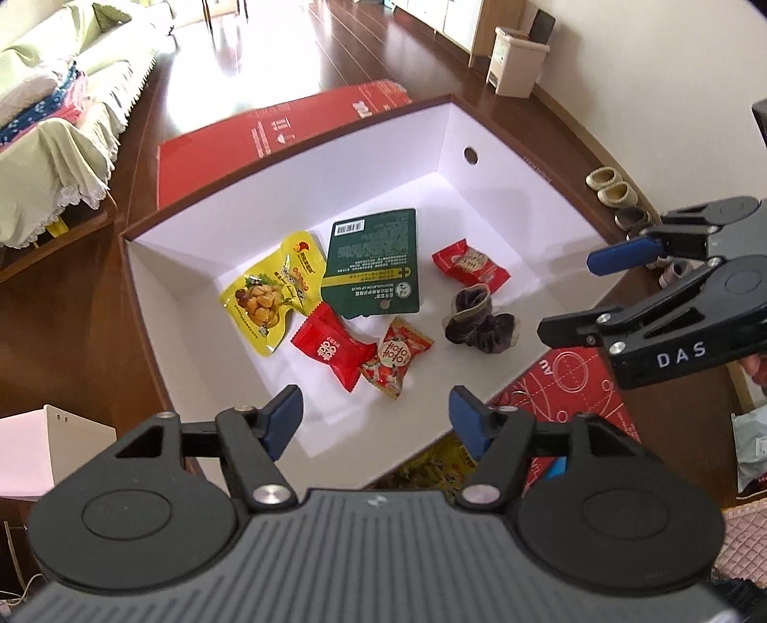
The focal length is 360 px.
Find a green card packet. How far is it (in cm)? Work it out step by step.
Position in the image: (371, 273)
Endpoints: (326, 265), (417, 261)
Size in pixels = sqrt((417 - 326)^2 + (265 - 261)^2) = 91 px
Physical size ≈ 8.5 cm
Depth = focal length * physical size / size in pixels = 360 * 8.5 / 91 = 33.6 cm
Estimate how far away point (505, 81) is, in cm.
159.5
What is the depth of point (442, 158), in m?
0.378
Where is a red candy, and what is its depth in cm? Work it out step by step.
Position in the image: (320, 338)
Endpoints: (305, 320), (360, 366)
Size in pixels = sqrt((360 - 305)^2 + (366 - 320)^2) = 72 px
Physical size ≈ 6.2 cm
Depth = focal length * physical size / size in pixels = 360 * 6.2 / 72 = 31.0 cm
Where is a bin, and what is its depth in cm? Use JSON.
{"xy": [517, 59], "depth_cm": 145.9}
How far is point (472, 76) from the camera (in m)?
1.779
